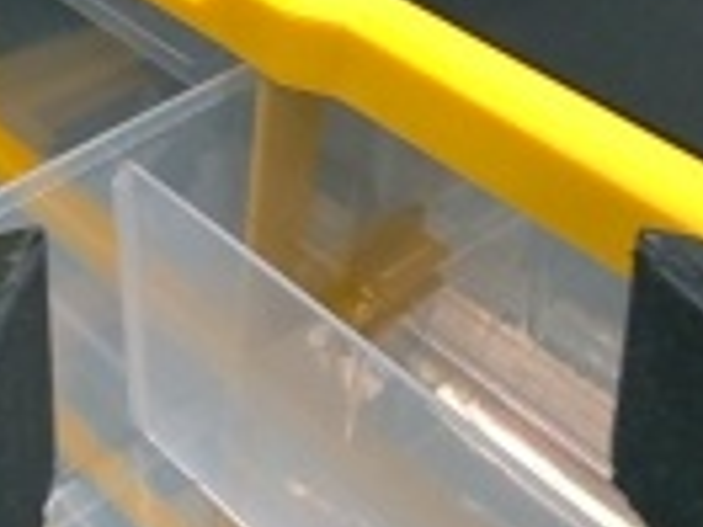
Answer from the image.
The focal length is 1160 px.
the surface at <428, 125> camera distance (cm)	18.3
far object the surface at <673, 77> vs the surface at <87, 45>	surface at <87, 45>
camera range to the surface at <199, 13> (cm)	20.6
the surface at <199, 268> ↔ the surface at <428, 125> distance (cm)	4.5
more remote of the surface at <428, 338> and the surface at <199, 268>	surface at <428, 338>
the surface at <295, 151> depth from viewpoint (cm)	22.6
